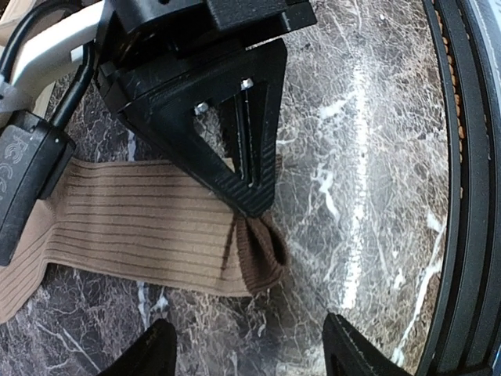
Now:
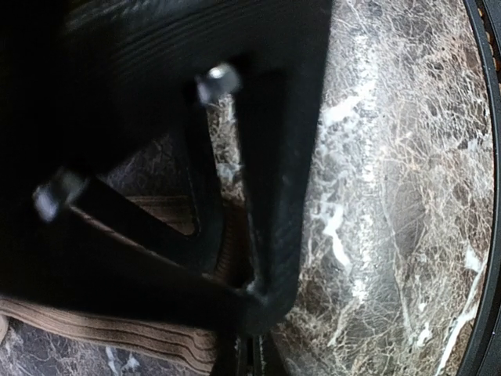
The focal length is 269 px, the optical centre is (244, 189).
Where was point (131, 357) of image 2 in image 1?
[161, 297]
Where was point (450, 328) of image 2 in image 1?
[420, 277]
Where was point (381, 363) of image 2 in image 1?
[366, 301]
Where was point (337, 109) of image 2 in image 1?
[329, 108]
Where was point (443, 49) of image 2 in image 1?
[410, 69]
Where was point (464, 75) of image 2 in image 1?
[425, 88]
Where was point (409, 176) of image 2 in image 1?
[380, 155]
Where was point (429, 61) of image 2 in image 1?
[398, 77]
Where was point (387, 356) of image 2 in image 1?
[371, 295]
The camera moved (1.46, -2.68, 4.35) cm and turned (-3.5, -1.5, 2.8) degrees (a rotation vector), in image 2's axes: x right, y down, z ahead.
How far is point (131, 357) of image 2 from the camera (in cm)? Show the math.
Same point in image 1: (161, 297)
Lens distortion: too large to triangulate
Depth ≈ 10.9 cm
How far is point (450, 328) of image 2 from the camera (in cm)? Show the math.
Same point in image 1: (420, 277)
Lens distortion: too large to triangulate
Depth ≈ 9.0 cm
